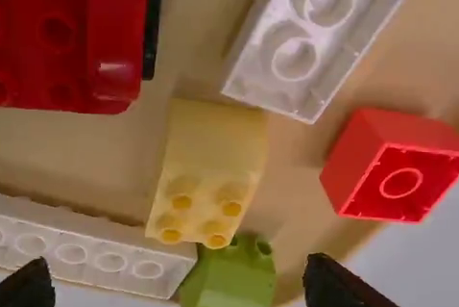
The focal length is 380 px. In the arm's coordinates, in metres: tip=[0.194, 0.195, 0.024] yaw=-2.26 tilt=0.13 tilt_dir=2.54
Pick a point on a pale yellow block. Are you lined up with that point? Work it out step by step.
Pale yellow block: pixel (214, 152)
Spot straight below the gripper: (178, 193)
Gap right in the picture ≈ 0.012 m
Gap up in the picture ≈ 0.014 m
Picture right, in the arm's axes = (cos(yaw), sin(yaw)) = (cos(-2.26), sin(-2.26)) = (-0.636, -0.772)
Picture up, in the arm's axes = (-sin(yaw), cos(yaw)) = (0.772, -0.636)
Move = gap right * picture right + gap up * picture up = 0.012 * (-0.636, -0.772) + 0.014 * (0.772, -0.636) = (0.003, -0.018) m
New position = tip + move = (0.194, 0.195) + (0.003, -0.018) = (0.197, 0.177) m
Distance to move = sqrt(0.003^2 + (-0.018)^2) = 0.018 m
Lined up (within 0.02 m)? 0.018 < 0.02, so yes
